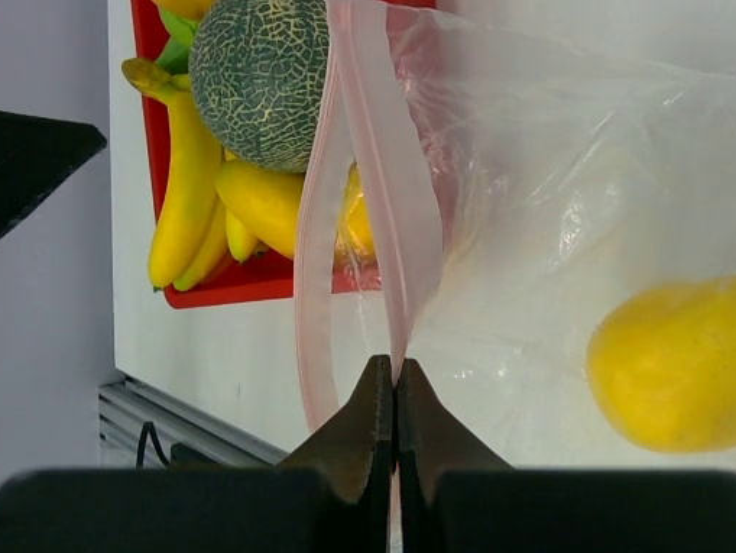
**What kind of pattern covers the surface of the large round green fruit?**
A pale, net-like pattern

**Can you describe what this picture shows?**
A dark gripper holds the edge of a clear bag with a yellow fruit lying under or inside it, next to a red container of bananas, a melon and other yellow fruit on a white surface.

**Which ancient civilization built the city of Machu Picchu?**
Machu Picchu was built by the Inca.

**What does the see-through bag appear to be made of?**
Thin clear plastic

**So how far away from us is the zip-top bag at [584, 190] in this picture?**
33.3 centimetres

